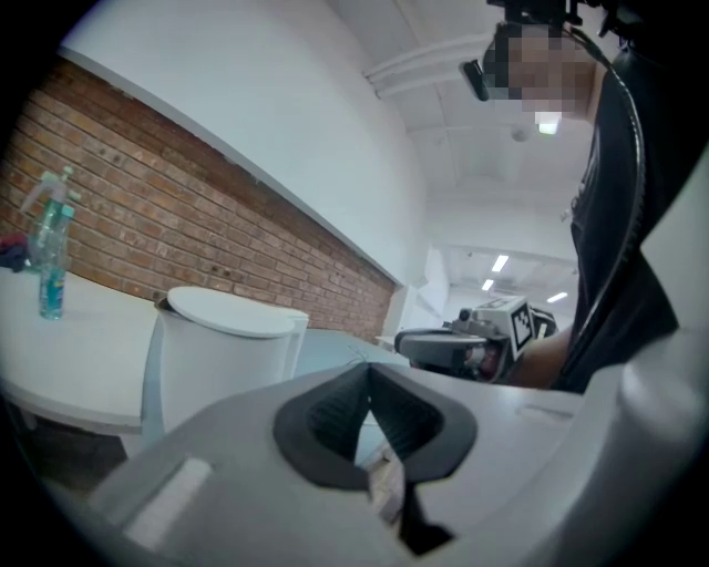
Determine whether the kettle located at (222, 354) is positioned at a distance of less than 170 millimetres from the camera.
yes
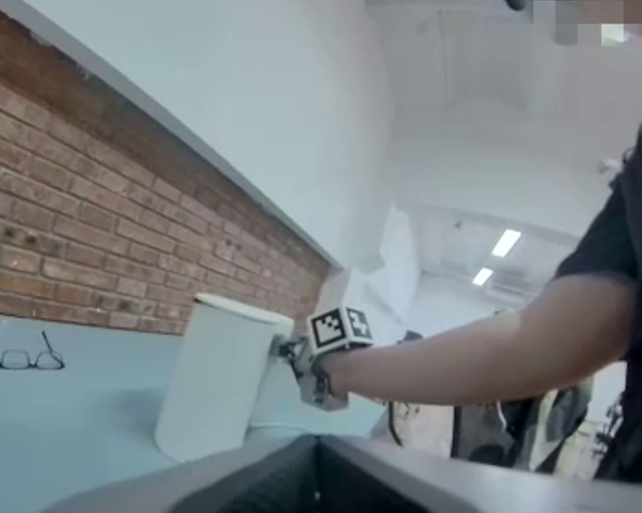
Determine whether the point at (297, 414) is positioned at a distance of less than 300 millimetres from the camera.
no
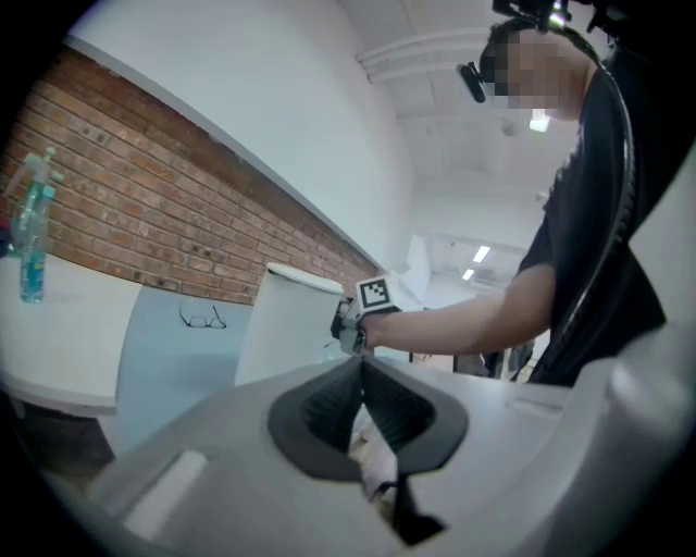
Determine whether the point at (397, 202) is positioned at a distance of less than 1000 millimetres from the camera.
no
